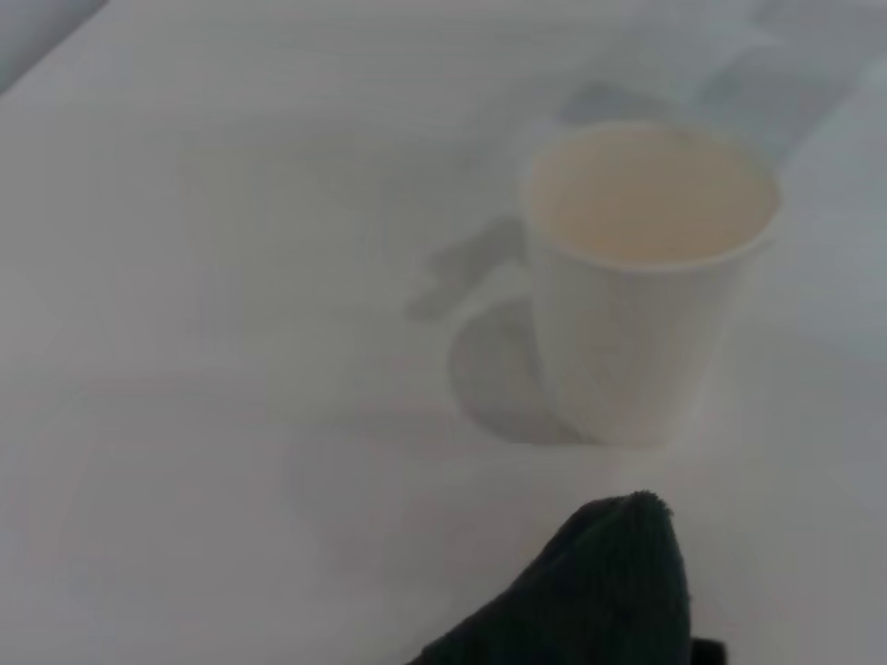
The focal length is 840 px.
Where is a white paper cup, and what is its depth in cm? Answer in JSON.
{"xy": [647, 215], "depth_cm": 26.6}
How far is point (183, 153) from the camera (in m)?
0.41
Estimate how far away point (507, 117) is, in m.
0.43
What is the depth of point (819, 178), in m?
0.38
